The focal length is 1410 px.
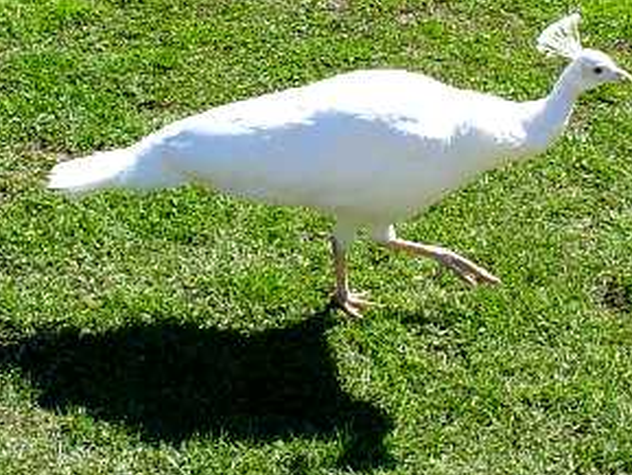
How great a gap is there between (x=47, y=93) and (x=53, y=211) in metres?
0.86

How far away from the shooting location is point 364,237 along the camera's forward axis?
525 centimetres

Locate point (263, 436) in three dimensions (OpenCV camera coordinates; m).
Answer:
(-0.16, 0.61, 4.36)

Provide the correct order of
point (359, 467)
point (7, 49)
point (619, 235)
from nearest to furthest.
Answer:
point (359, 467) → point (619, 235) → point (7, 49)

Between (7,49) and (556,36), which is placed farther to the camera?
(7,49)

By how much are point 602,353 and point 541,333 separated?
0.22m

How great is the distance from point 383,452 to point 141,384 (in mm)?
809

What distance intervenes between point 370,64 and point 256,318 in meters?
1.79

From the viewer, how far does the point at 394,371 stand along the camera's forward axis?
4645mm

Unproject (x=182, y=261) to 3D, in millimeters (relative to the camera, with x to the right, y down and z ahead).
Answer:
(-479, 86, 5072)

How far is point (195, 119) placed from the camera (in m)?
4.60

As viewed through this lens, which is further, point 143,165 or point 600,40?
point 600,40

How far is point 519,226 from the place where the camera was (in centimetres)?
532

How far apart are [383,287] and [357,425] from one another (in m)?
0.76

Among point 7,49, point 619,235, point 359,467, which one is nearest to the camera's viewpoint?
point 359,467

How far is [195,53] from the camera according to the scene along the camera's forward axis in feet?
20.7

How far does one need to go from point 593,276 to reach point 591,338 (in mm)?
340

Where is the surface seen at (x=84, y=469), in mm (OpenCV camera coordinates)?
(-682, 679, 4187)

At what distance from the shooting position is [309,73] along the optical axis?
615cm

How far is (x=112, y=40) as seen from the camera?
21.0 ft

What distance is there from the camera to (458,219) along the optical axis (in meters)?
5.36

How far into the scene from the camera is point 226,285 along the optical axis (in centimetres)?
497

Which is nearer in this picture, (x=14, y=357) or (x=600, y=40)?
(x=14, y=357)
